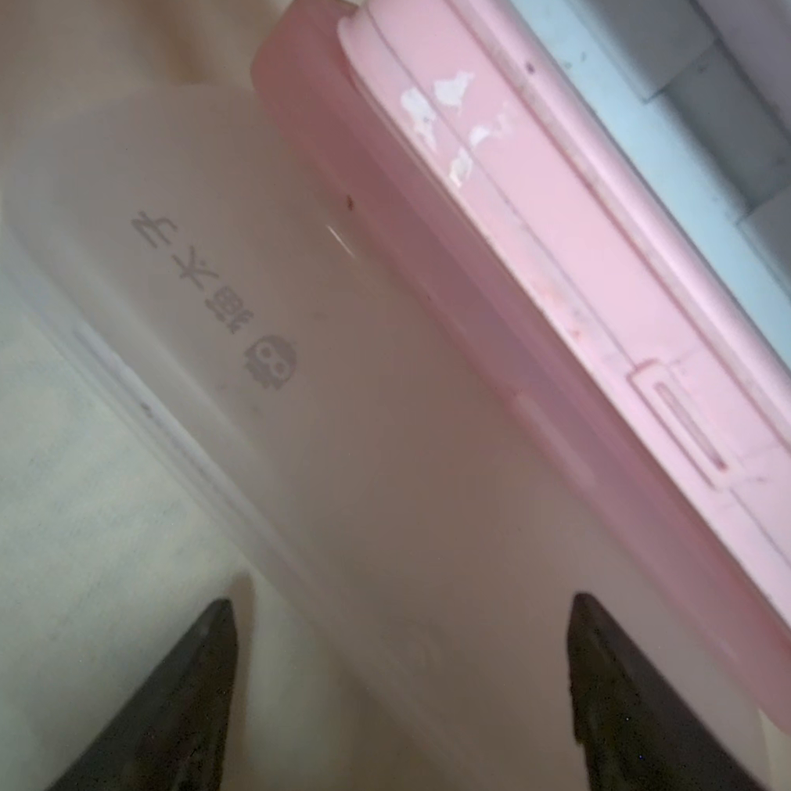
- What's the approach distance from the fingertips to the smooth pink pencil case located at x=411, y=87?
- 4.5 cm.
- Determine whether the gripper is lined up with the smooth pink pencil case to a tolerance of 5 cm.
- No.
